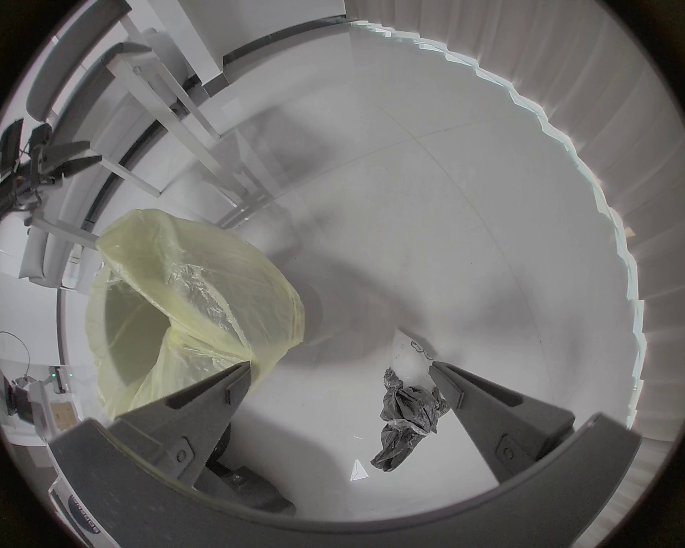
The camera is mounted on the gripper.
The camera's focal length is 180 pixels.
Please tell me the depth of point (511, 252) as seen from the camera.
Approx. 308 mm
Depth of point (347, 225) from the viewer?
Approx. 368 mm
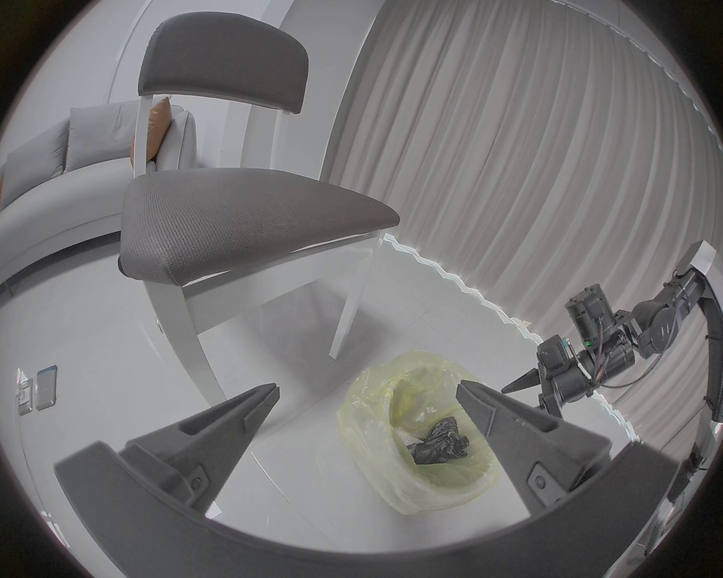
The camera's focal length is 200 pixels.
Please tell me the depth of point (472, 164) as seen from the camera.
Approx. 1090 mm
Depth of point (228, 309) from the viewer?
Approx. 154 mm
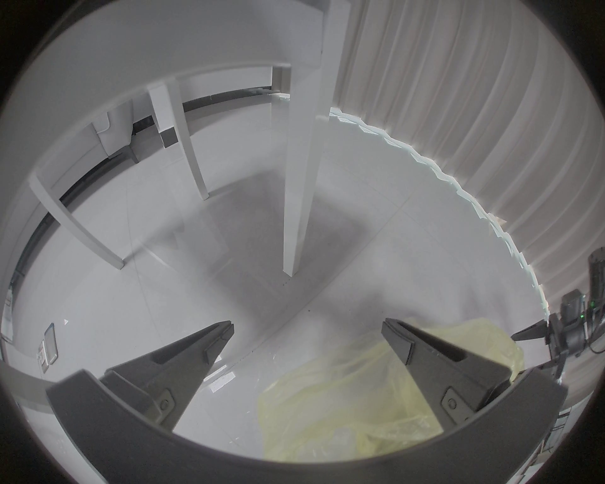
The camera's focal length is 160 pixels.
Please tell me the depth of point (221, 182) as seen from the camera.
Approx. 512 mm
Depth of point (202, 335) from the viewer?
Approx. 66 mm
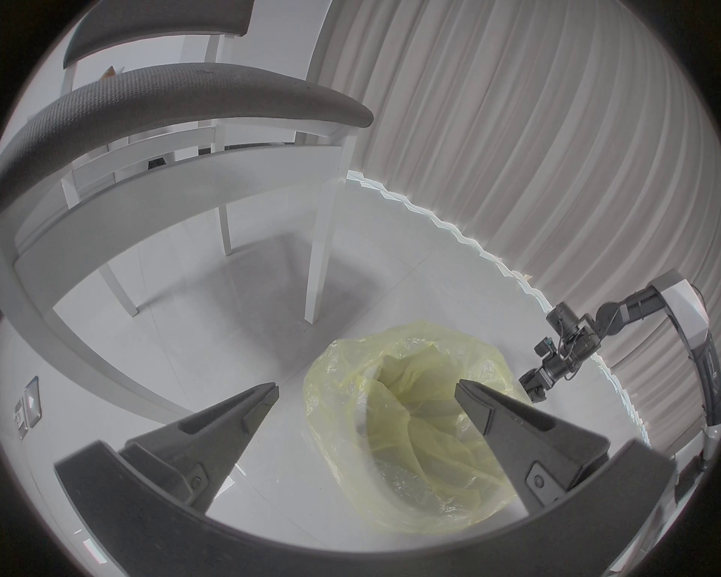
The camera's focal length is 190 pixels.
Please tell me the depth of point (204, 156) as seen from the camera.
Approx. 90 mm
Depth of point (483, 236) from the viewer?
Approx. 1133 mm
